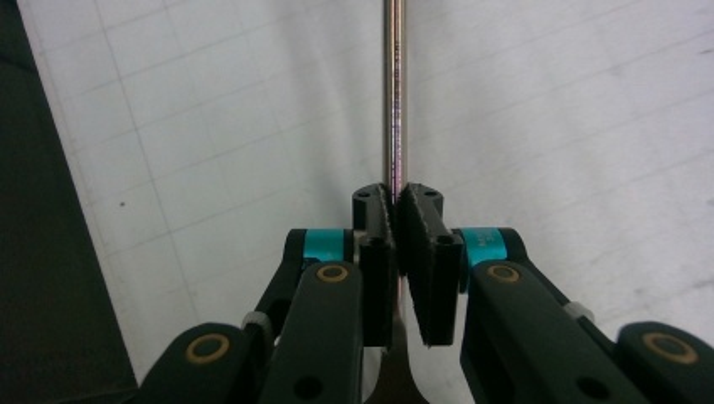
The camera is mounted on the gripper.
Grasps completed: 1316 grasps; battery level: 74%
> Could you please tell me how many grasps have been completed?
1316 grasps have been completed.
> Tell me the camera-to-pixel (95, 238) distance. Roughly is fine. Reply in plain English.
I'd say 127 millimeters.
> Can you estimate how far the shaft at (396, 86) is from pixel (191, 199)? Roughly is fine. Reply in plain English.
Looks like 80 millimeters.
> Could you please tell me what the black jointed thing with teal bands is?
It is a two-fingered gripper.
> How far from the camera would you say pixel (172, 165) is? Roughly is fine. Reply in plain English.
Looks like 128 millimeters.
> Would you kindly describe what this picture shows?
A black gripper with teal bands is holding a thin, shiny metal object above a white surface marked with faint grid lines, with a dark area along the left edge.
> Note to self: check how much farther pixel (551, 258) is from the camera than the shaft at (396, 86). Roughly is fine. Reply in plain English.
My estimate is 23 millimeters.
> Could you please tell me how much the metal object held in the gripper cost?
I'm sorry, but the photo can't tell me what the metal object cost.
